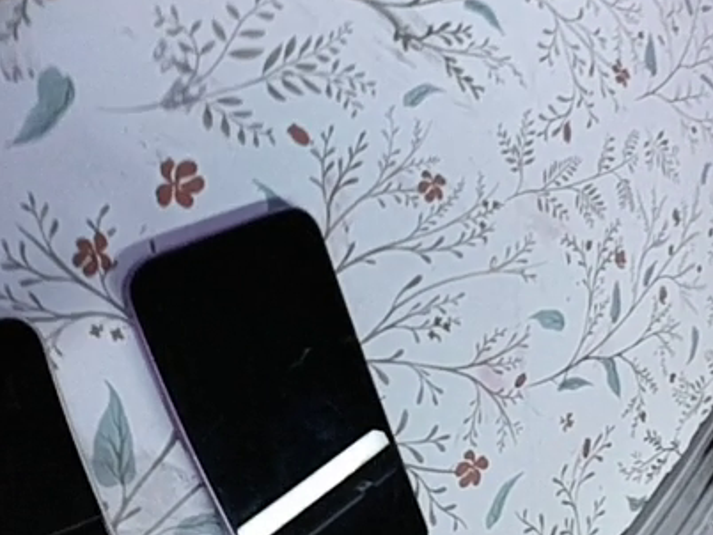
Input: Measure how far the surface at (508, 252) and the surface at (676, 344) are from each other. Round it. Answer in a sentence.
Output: From the surface at (508, 252) to the surface at (676, 344) it is 18 centimeters.
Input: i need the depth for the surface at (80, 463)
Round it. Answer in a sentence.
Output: The photo places the surface at (80, 463) at a depth of 16 centimeters.
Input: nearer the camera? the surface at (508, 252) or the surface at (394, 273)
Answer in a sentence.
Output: Measured from the camera, the closer of the surface at (508, 252) and the surface at (394, 273) is the surface at (394, 273).
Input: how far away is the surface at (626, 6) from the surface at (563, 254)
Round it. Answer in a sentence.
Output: The direct distance between the surface at (563, 254) and the surface at (626, 6) works out to 19 centimeters.
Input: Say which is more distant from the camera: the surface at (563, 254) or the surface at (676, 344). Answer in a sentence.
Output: When the surface at (563, 254) and the surface at (676, 344) are compared by camera distance, the farther is the surface at (676, 344).
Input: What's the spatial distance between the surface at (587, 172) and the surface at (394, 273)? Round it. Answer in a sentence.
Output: The Euclidean distance from the surface at (587, 172) to the surface at (394, 273) measures 14 centimeters.
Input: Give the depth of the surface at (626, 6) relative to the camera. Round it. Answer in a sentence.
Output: The distance from the camera to the surface at (626, 6) comes out to 35 centimeters.
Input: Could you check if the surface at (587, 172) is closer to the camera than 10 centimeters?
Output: No.
